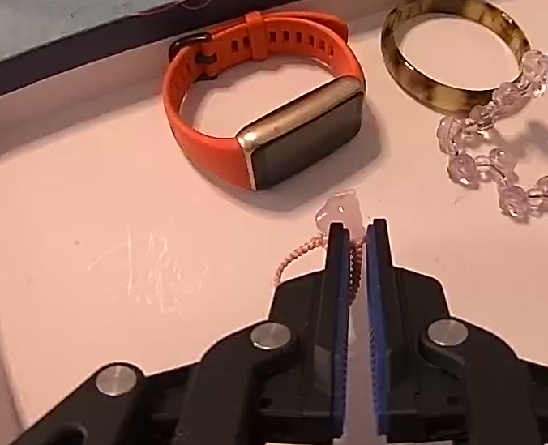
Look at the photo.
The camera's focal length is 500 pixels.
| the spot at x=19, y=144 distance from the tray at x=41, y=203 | 2.8 centimetres |
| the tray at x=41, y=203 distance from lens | 15.6 centimetres |
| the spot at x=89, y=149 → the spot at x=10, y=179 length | 3.3 centimetres |
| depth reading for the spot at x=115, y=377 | 7.7 centimetres |
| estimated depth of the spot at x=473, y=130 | 16.2 centimetres |
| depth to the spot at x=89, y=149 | 16.5 centimetres |
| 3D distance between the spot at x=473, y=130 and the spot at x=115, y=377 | 14.0 centimetres |
